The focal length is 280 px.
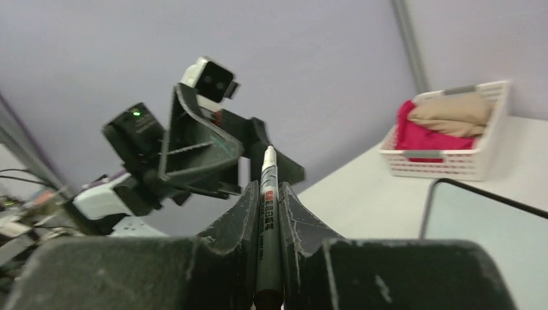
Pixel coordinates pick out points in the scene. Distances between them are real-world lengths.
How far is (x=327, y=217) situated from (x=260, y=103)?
0.351 metres

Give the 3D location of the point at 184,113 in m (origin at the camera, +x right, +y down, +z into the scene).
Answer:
(-0.082, -0.039, 0.260)

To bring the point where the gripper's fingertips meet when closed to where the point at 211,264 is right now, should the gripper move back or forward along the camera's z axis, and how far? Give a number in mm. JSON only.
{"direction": "back", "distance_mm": 107}

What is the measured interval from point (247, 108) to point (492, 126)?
0.553 metres

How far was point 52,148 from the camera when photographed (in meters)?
0.661

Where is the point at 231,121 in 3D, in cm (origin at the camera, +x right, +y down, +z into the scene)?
(-4.7, -3.9, 32.3)

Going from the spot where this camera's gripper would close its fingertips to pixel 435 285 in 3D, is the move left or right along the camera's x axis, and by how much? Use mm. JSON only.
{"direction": "right", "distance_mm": 20}

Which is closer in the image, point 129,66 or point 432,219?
point 432,219

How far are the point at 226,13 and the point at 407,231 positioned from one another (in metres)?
0.636

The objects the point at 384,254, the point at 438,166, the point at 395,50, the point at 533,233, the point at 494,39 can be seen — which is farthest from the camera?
the point at 395,50

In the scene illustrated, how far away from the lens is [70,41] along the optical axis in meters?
0.612

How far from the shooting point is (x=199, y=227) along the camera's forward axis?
824 mm

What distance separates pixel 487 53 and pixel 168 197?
761 millimetres

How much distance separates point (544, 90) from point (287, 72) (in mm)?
569

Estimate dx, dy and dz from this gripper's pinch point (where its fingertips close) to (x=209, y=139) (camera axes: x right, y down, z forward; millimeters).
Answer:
(-52, -31, 85)

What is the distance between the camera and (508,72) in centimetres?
62.9

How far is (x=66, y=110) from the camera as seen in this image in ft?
2.124

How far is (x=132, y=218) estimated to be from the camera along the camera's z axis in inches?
21.78

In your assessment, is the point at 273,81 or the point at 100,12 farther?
the point at 273,81

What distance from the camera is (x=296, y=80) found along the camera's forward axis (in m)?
0.778

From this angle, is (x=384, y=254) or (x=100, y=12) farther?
(x=100, y=12)

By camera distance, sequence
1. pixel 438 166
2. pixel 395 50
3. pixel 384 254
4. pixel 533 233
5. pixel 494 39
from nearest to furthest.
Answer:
1. pixel 384 254
2. pixel 533 233
3. pixel 438 166
4. pixel 494 39
5. pixel 395 50

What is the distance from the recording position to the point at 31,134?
641 mm

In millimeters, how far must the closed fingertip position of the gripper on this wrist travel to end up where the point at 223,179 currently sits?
156

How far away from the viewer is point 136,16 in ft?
2.073

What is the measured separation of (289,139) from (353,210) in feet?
0.927

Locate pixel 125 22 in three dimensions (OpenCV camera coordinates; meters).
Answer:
(-0.334, -0.303, 0.630)
